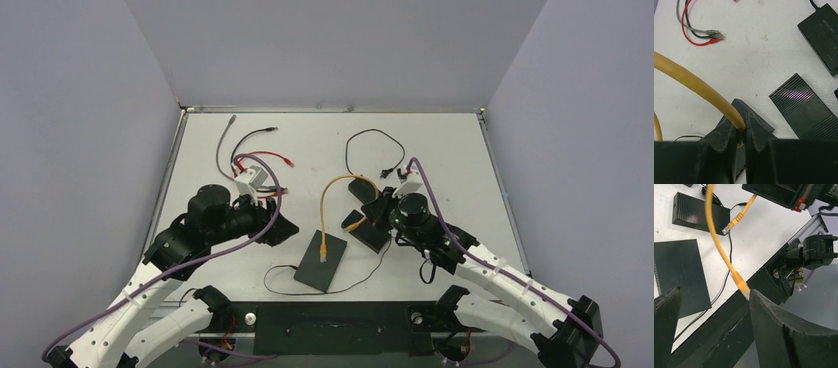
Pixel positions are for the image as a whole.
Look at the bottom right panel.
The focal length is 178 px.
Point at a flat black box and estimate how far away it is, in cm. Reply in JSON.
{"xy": [679, 269], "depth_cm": 36.6}
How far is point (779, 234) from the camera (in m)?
0.584
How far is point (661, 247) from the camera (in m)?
0.353
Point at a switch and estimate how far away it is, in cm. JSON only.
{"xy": [699, 209], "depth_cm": 40.9}
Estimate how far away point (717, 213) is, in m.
0.435
